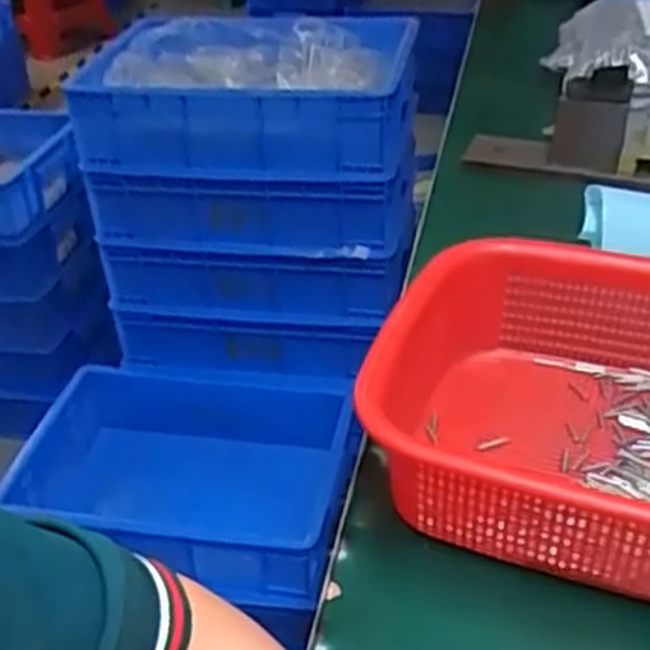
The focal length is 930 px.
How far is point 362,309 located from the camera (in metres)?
1.218

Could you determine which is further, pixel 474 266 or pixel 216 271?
pixel 216 271

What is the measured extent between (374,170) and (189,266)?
285 millimetres

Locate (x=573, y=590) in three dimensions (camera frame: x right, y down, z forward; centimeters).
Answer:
(11.4, 12.2, 42.3)

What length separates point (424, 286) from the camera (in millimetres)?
520

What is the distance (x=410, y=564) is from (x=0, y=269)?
1.218 m

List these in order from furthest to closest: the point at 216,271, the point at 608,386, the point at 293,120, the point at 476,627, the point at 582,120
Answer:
the point at 216,271 > the point at 293,120 > the point at 582,120 > the point at 608,386 > the point at 476,627

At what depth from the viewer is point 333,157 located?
1118 millimetres

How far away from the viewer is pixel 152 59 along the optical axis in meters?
1.316

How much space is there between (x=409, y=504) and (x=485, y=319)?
165 mm

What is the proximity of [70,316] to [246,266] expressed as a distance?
1.681 feet

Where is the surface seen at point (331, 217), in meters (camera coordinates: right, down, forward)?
(0.008, -0.132, 1.164)

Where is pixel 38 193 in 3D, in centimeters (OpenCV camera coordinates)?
(-45.8, -20.9, 149.7)

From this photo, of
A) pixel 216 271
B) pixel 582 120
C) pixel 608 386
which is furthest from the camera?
pixel 216 271

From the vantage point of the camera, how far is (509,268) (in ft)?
1.831

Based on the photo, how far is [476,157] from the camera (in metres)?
0.821

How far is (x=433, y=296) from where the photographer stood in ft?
1.727

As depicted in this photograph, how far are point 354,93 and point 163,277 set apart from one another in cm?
36.0

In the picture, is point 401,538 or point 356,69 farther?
point 356,69

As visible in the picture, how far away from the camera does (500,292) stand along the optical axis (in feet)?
1.859

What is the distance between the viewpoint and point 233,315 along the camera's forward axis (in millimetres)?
1259

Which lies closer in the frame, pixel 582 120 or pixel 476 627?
pixel 476 627

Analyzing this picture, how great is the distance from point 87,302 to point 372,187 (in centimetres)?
70.8
